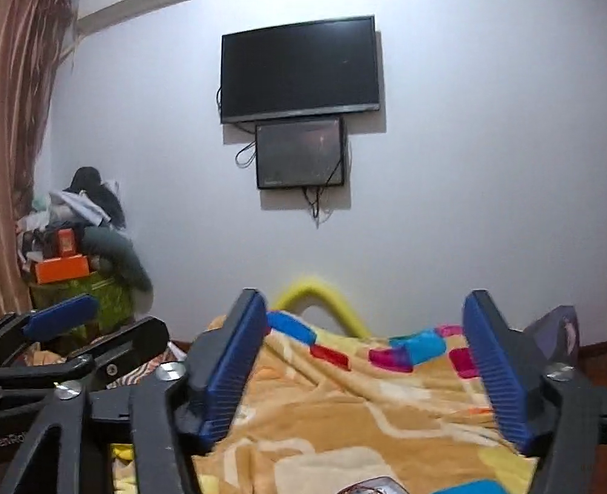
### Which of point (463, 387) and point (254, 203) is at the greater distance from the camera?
Point (254, 203), I'd say.

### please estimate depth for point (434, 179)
Somewhere near 1.53 m.

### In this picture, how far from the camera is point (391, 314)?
About 1.68 m.

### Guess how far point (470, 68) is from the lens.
Estimated at 1.40 m.

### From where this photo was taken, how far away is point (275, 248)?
1.75 m, roughly.

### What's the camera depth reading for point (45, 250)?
About 1.57 m from the camera.

